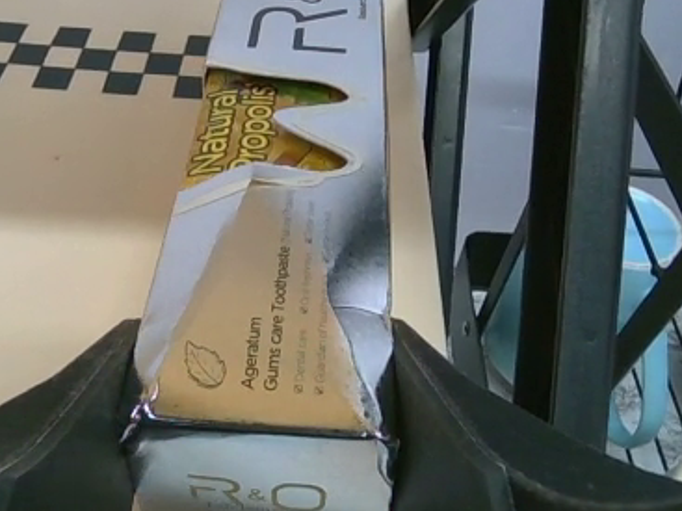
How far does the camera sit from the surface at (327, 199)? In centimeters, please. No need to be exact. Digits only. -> 15
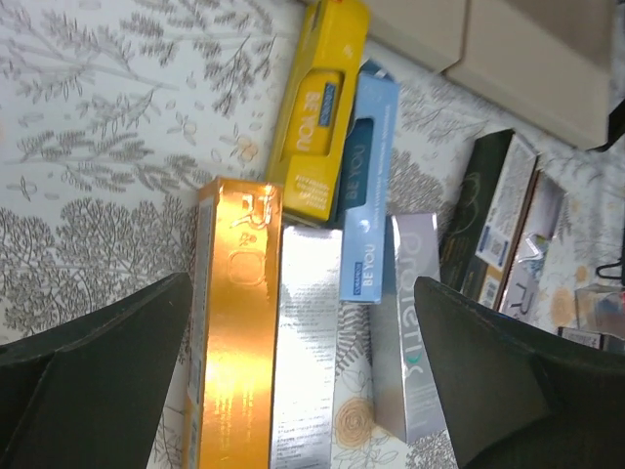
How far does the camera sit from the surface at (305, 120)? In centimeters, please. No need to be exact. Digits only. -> 26
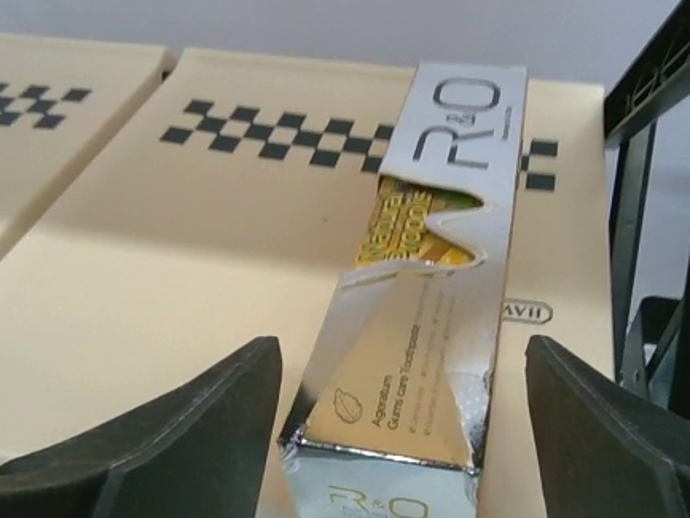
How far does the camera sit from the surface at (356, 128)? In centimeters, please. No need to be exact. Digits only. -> 30
